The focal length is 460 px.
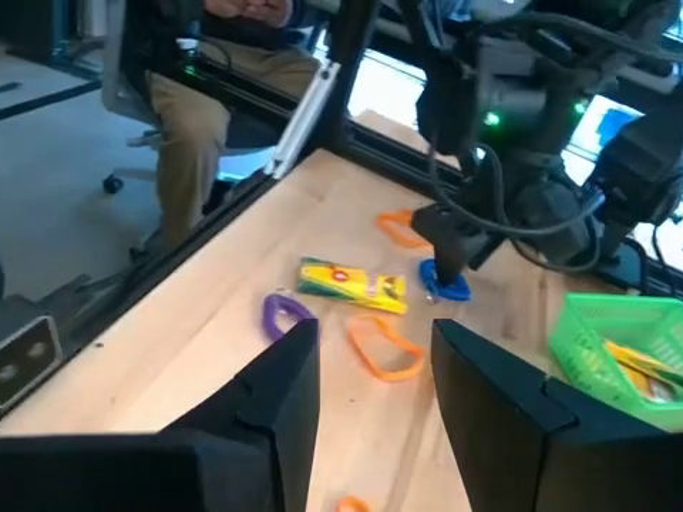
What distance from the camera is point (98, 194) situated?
162.8 cm

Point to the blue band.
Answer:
(448,289)

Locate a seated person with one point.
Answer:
(197, 98)

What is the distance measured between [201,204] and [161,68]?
59.6 cm

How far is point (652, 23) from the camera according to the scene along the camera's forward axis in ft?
0.942

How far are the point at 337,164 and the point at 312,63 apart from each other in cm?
91.8

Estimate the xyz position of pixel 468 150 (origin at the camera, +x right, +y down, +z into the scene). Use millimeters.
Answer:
(85, -71, 307)

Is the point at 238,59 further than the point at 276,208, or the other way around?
the point at 238,59

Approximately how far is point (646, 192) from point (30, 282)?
1453mm

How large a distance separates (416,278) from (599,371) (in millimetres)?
174

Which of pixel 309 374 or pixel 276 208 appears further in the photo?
pixel 276 208

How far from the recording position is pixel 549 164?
35.6 cm

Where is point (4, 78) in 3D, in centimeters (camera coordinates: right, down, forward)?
(-148.3, -78.0, 200.7)

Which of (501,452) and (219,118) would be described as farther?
(219,118)

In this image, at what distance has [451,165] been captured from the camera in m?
0.606

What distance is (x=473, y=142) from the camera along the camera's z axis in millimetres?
306

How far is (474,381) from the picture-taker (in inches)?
3.13

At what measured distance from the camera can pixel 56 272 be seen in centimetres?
133.8

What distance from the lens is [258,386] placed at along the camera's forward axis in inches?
2.78
